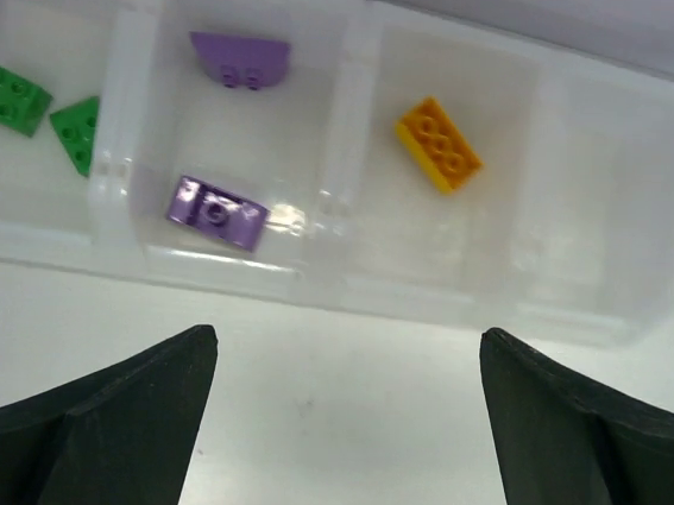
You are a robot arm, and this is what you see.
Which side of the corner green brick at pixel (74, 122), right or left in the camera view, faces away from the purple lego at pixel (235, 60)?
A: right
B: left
B
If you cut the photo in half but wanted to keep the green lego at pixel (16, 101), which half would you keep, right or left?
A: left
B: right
A
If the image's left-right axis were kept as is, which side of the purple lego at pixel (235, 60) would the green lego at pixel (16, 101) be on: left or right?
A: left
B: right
A
